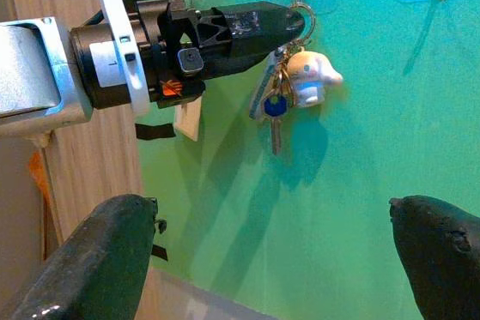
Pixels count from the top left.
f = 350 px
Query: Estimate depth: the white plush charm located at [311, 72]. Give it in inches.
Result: 9.6 in.
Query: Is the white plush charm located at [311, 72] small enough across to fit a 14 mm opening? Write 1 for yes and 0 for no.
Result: 0
